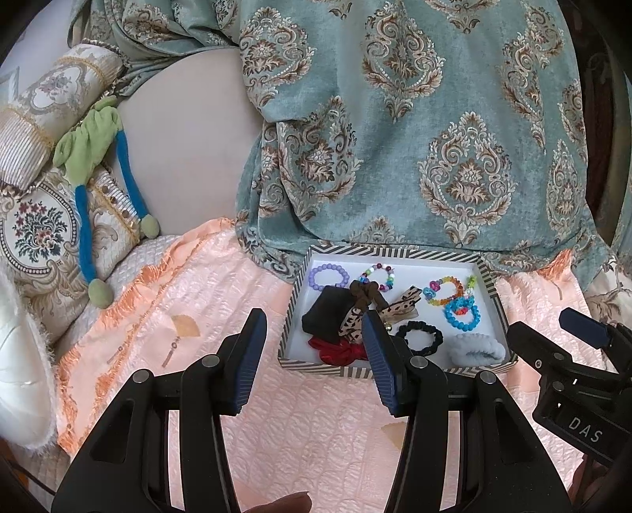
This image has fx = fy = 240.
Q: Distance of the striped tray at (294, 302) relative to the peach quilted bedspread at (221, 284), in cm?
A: 15.5 centimetres
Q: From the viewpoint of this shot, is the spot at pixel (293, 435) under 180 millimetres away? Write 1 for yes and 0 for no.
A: 0
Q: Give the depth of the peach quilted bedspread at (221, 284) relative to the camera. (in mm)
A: 423 millimetres
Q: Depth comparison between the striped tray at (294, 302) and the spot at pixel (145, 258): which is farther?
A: the spot at pixel (145, 258)
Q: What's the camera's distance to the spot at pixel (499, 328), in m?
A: 0.282 metres
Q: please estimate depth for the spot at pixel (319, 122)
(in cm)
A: 39.6 centimetres
